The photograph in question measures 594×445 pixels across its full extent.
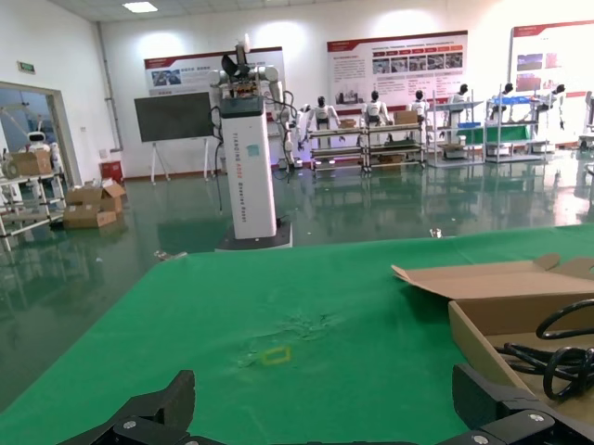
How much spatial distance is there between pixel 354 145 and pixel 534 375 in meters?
5.90

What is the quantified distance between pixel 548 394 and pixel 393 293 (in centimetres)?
29.5

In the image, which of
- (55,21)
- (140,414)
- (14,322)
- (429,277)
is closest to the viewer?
(140,414)

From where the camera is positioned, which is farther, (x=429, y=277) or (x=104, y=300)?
(x=104, y=300)

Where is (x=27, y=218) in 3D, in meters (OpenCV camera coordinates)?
(-3.401, -0.030, 4.587)

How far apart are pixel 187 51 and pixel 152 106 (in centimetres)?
116.0

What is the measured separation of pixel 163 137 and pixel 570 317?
22.710ft

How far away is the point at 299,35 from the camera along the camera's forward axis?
6.36m

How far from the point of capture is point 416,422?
0.38 m

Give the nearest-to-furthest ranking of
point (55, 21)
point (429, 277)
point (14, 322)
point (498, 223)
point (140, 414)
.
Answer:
point (140, 414)
point (429, 277)
point (14, 322)
point (498, 223)
point (55, 21)

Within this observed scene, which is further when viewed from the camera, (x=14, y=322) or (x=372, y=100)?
(x=372, y=100)

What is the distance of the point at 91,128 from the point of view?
6.41 m

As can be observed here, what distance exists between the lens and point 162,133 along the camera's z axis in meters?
6.60

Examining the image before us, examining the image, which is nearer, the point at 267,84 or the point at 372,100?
the point at 267,84

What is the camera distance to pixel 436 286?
0.60m

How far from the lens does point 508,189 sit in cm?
430.2

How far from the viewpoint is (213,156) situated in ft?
22.12

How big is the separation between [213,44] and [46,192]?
3.67 metres

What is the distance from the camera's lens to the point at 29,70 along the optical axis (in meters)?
5.24

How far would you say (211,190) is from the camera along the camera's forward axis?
18.410ft

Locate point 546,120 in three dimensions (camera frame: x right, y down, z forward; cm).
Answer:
(417.8, -165.7, 597.8)

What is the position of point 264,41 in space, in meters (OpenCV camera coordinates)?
(-0.537, -3.169, 6.390)

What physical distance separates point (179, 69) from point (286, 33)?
2.00m
